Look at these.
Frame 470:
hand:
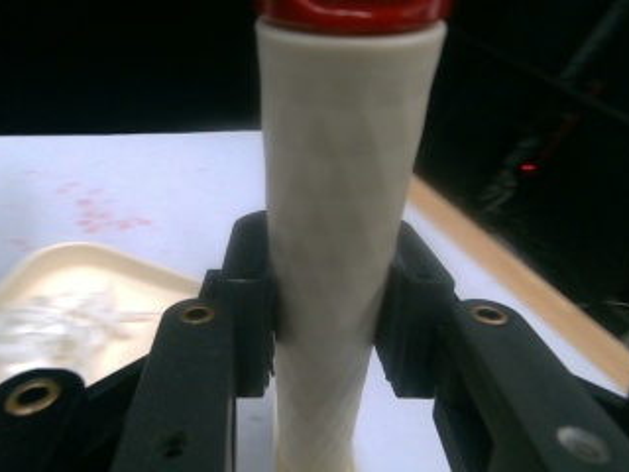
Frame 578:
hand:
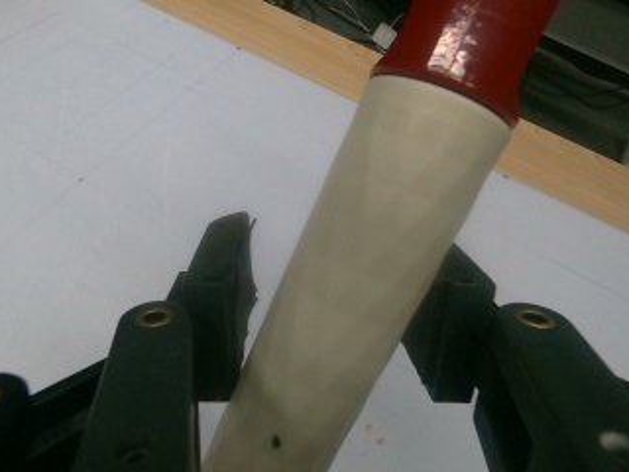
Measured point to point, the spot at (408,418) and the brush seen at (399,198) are 146 millimetres apart.
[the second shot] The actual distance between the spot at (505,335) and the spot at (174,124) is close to 229 millimetres.
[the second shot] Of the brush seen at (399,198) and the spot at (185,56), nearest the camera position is the brush seen at (399,198).
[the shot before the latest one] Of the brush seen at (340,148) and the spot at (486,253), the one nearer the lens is the brush seen at (340,148).
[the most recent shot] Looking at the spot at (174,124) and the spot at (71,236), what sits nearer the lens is the spot at (71,236).
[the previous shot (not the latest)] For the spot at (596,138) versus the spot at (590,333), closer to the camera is the spot at (590,333).
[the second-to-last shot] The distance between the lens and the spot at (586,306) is 1611 millimetres.
